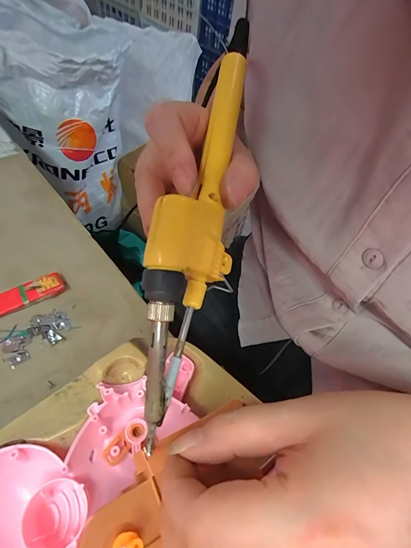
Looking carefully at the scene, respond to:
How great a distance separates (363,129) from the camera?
171 mm

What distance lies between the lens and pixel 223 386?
0.204 meters

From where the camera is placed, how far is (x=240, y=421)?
126 millimetres

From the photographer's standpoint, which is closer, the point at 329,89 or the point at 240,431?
the point at 240,431

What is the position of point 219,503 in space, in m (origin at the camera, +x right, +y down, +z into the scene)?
(0.005, 0.074, 0.096)

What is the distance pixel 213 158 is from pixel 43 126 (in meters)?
0.601

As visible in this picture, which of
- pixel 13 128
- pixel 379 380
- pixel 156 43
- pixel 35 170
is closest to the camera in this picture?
pixel 379 380

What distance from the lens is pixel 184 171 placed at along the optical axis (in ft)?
0.487

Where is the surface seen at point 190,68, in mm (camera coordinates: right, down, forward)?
(-48, -659, 961)

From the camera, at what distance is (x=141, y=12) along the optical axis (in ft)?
6.082

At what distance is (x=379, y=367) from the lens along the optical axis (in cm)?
21.3

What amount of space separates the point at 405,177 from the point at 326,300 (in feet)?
0.382

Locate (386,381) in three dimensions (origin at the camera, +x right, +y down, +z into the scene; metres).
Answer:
(0.128, 0.076, 0.212)

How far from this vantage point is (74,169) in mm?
659

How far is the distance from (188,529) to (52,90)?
0.708m

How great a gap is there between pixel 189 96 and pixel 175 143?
3.441 ft

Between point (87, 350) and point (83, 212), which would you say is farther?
point (83, 212)

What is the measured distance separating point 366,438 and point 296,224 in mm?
134

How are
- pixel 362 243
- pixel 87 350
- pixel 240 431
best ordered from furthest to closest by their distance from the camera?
pixel 87 350
pixel 362 243
pixel 240 431

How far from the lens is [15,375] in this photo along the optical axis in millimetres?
224

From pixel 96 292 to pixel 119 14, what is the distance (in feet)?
7.456

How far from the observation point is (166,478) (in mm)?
114

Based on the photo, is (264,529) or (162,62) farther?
(162,62)
